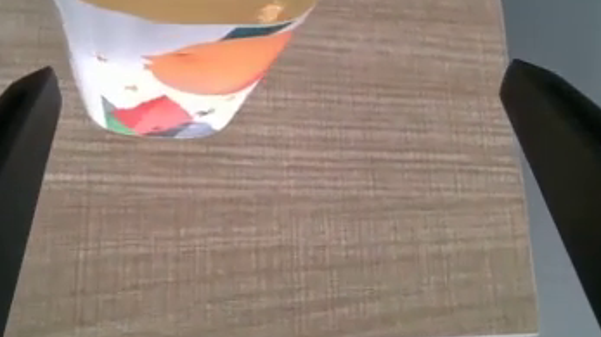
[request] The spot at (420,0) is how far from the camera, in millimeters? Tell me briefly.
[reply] In this image, the depth of the spot at (420,0) is roughly 278 millimeters.
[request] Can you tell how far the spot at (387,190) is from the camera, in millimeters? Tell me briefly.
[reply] Relative to the camera, the spot at (387,190) sits at a depth of 259 millimeters.
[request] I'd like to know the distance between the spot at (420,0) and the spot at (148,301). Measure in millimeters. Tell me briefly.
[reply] Measured point to point, the spot at (420,0) and the spot at (148,301) are 188 millimeters apart.
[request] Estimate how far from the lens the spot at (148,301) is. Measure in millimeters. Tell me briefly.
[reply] The spot at (148,301) sits 216 millimeters from the camera.
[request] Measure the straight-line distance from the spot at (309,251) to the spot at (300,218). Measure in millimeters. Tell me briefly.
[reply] Measured point to point, the spot at (309,251) and the spot at (300,218) are 14 millimeters apart.
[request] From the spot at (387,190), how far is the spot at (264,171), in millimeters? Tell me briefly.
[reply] The distance from the spot at (387,190) to the spot at (264,171) is 58 millimeters.
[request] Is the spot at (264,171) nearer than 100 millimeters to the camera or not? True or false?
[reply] false
